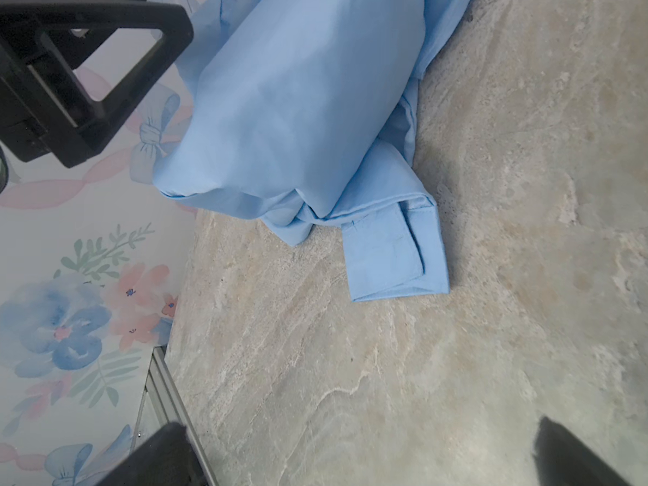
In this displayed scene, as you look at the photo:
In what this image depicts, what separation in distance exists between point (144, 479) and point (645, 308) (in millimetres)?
191

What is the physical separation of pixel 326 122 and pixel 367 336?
0.15 metres

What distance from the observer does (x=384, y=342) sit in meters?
0.27

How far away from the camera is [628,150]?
0.16 meters

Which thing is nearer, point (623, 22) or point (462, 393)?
point (623, 22)

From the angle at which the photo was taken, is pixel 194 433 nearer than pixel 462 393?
No

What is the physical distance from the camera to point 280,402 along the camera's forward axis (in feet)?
1.19

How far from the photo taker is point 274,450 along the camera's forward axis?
361 millimetres

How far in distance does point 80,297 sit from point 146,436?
24.0 cm

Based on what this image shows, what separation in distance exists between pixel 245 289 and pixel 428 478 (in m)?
0.28

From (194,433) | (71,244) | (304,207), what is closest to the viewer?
(304,207)

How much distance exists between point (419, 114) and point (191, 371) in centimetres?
45.5

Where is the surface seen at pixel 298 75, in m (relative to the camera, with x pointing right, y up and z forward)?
(-0.013, 0.086, 0.203)

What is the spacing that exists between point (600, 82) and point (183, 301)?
0.58m

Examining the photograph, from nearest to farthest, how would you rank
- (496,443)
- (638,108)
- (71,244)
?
(638,108) → (496,443) → (71,244)

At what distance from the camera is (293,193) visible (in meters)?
0.26

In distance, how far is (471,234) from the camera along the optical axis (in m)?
0.22

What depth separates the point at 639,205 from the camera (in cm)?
15.2

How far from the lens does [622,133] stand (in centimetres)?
15.9

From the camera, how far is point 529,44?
7.86 inches

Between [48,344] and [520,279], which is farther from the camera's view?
[48,344]

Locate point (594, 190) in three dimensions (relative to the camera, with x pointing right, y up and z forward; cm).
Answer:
(13.4, 2.4, 16.7)

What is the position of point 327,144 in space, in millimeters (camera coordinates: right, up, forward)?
(3, 56, 223)
